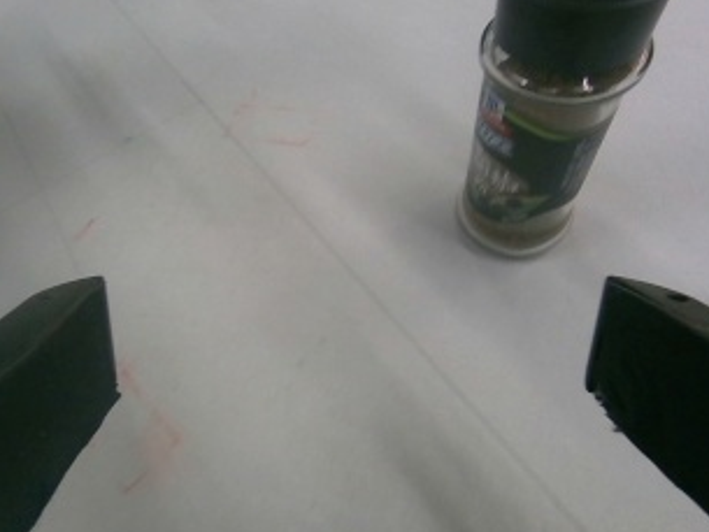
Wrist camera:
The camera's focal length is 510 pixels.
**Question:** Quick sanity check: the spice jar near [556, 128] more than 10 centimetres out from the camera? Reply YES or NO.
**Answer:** YES.

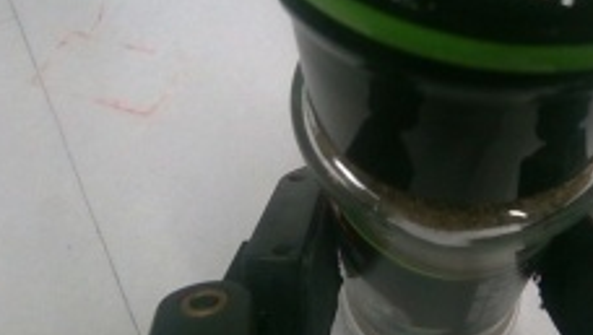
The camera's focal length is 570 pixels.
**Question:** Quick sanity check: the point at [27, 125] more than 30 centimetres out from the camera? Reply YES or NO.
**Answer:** NO.

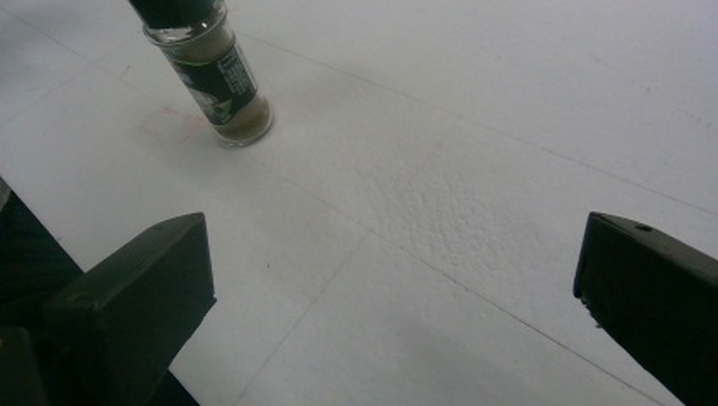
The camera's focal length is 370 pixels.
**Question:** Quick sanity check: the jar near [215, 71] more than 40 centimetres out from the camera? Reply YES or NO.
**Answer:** NO.

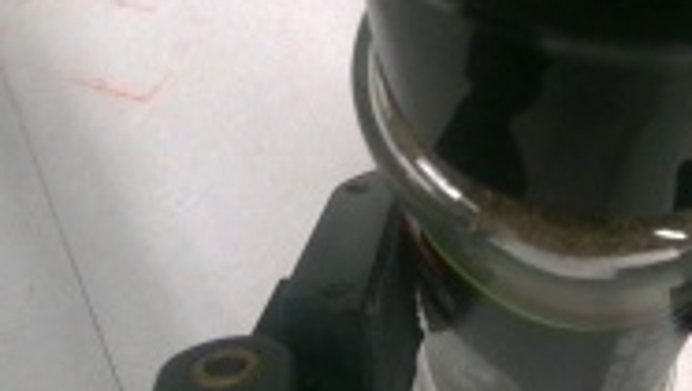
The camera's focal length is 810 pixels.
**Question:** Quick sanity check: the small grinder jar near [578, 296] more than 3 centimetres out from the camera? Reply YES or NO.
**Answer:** YES.

